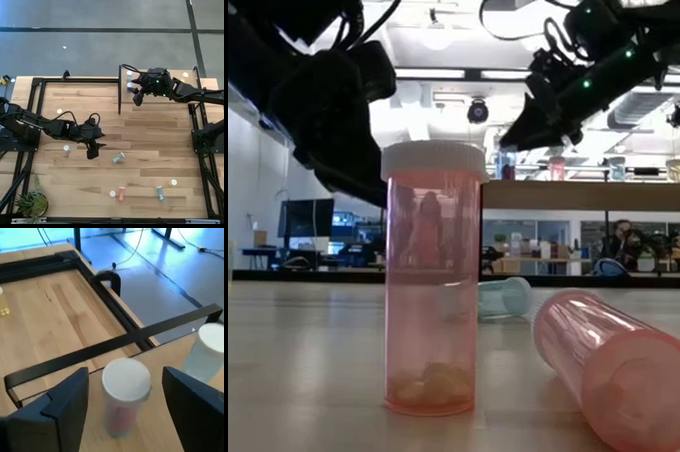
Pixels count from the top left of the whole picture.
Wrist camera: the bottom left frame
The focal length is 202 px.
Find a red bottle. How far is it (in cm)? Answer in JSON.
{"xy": [124, 393], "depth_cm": 10.0}
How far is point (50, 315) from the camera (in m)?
0.444
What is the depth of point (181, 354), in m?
0.197
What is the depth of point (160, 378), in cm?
17.8
